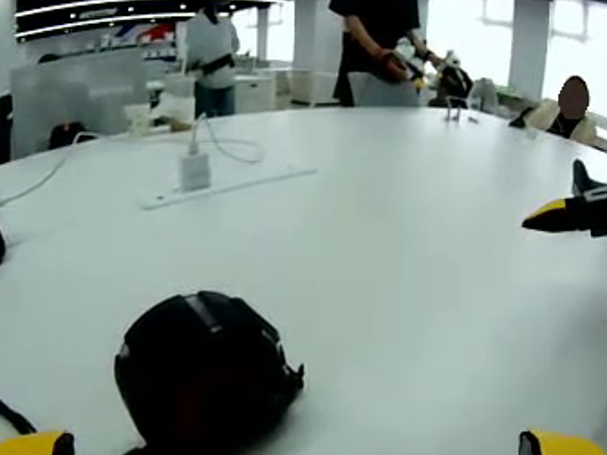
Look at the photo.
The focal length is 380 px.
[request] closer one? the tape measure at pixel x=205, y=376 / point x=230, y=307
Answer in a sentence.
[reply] In the depth comparison of the tape measure at pixel x=205, y=376 and point x=230, y=307, the closer one is the tape measure at pixel x=205, y=376.
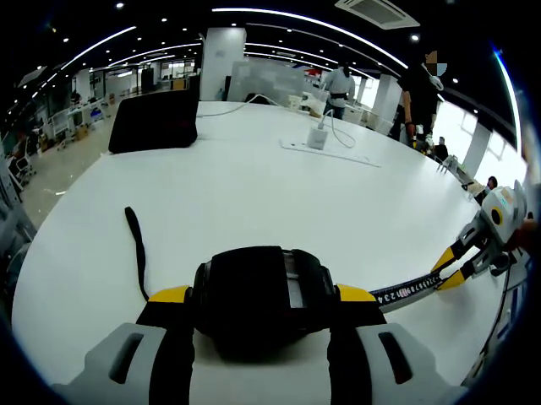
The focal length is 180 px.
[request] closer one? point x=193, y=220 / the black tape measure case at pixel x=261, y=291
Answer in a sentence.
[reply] In the depth comparison of point x=193, y=220 and the black tape measure case at pixel x=261, y=291, the closer one is the black tape measure case at pixel x=261, y=291.
